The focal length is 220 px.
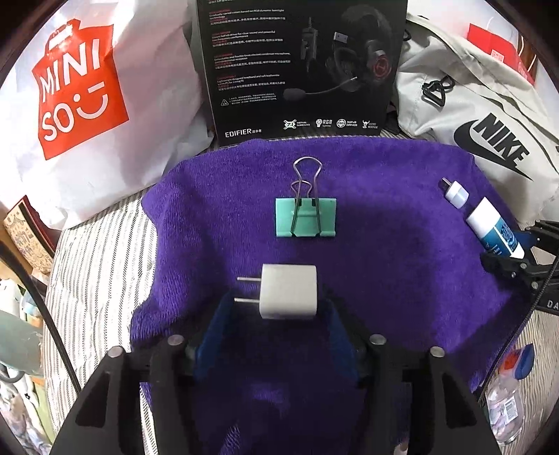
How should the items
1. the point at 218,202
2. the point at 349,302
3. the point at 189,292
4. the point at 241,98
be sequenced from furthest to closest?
the point at 241,98 → the point at 218,202 → the point at 349,302 → the point at 189,292

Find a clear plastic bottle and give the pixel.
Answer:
(506, 403)

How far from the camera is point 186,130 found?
0.558 ft

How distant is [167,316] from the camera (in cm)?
8.6

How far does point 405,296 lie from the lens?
0.123 m

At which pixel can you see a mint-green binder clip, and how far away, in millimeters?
[305, 217], 141 millimeters

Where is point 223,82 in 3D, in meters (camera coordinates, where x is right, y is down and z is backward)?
(-0.049, -0.148, -0.153)

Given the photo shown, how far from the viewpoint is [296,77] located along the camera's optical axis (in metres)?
0.162

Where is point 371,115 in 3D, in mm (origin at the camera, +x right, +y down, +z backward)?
(115, -154, -208)

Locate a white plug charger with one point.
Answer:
(290, 296)

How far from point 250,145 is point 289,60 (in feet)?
0.324

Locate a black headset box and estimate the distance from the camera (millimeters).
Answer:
(300,63), 149 millimeters

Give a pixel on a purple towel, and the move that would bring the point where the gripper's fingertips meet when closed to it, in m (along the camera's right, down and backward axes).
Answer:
(401, 263), offset (0.091, -0.020, -0.005)

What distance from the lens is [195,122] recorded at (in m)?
0.178

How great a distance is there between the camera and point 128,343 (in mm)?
112

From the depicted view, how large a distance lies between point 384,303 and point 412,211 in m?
0.092

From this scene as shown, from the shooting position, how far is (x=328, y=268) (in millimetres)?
135

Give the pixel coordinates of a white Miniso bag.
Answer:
(80, 91)

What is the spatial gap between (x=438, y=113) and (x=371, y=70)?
0.343 feet

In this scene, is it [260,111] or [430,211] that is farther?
[260,111]

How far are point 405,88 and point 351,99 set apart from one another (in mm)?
88

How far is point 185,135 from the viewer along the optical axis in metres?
0.174

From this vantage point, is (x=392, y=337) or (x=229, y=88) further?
(x=229, y=88)
